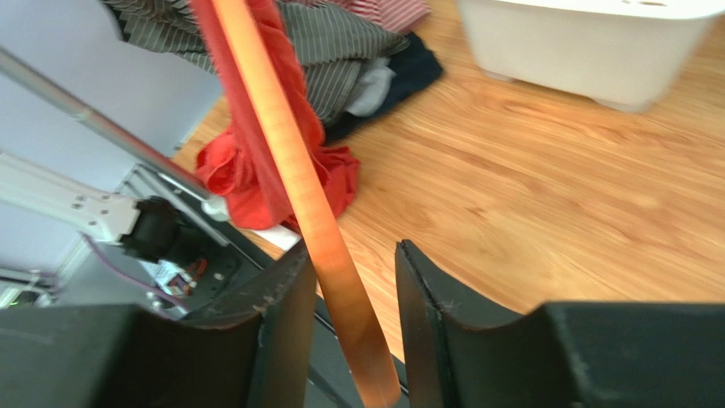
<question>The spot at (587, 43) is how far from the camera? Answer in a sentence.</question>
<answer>In this image, the depth of the spot at (587, 43) is roughly 36.4 centimetres.</answer>
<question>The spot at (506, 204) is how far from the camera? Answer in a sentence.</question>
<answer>In this image, the depth of the spot at (506, 204) is roughly 45.2 centimetres.</answer>
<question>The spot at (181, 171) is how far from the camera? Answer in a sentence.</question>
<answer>In this image, the depth of the spot at (181, 171) is roughly 55.1 centimetres.</answer>
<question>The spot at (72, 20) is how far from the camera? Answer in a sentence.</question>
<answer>In this image, the depth of the spot at (72, 20) is roughly 60.3 centimetres.</answer>
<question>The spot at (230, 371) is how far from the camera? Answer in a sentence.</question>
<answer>In this image, the depth of the spot at (230, 371) is roughly 5.5 centimetres.</answer>
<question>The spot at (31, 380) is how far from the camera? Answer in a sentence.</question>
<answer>In this image, the depth of the spot at (31, 380) is roughly 3.1 centimetres.</answer>
